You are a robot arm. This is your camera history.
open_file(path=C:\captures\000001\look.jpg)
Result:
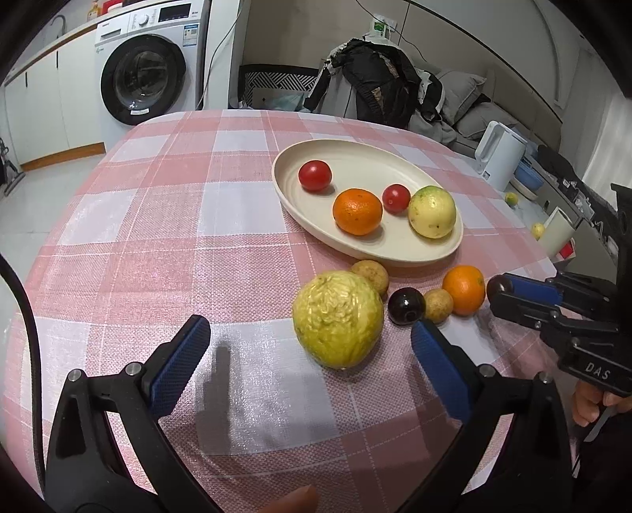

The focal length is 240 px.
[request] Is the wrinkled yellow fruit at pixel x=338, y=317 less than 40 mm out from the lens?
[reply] Nope.
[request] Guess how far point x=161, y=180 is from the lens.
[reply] Maybe 213 mm.
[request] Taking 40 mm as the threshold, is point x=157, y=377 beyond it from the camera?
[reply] Yep.
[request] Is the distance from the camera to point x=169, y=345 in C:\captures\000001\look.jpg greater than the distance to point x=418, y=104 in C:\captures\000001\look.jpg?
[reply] Nope.
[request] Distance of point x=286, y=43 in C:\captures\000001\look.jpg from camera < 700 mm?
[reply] Nope.
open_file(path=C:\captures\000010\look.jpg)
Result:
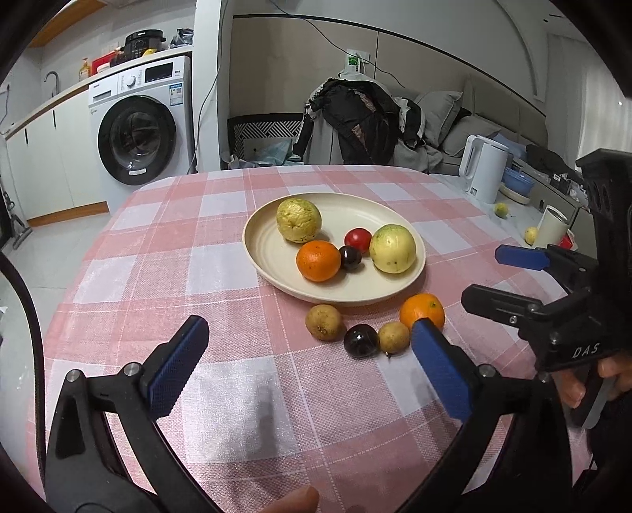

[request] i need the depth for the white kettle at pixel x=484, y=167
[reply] 631 mm, roughly.
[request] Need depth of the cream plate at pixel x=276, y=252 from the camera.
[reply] The cream plate at pixel x=276, y=252 sits about 256 mm away.
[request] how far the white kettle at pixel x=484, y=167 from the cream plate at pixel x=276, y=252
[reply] About 778 mm apart.
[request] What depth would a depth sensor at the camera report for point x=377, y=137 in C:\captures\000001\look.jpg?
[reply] Somewhere near 405 mm.
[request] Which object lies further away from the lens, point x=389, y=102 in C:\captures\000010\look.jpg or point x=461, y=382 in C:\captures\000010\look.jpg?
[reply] My answer is point x=389, y=102 in C:\captures\000010\look.jpg.
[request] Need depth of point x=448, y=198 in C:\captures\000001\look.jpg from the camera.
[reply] Its depth is about 188 mm.
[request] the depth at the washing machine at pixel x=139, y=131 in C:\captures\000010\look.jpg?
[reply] Roughly 1024 mm from the viewpoint.
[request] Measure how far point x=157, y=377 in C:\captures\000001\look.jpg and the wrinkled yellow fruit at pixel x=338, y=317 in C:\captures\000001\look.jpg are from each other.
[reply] Around 77 mm, point to point.
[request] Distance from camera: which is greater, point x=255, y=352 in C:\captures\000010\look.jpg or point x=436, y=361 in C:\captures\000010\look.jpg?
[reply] My answer is point x=255, y=352 in C:\captures\000010\look.jpg.
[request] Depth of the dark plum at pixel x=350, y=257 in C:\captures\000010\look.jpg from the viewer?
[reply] Looks like 232 mm.
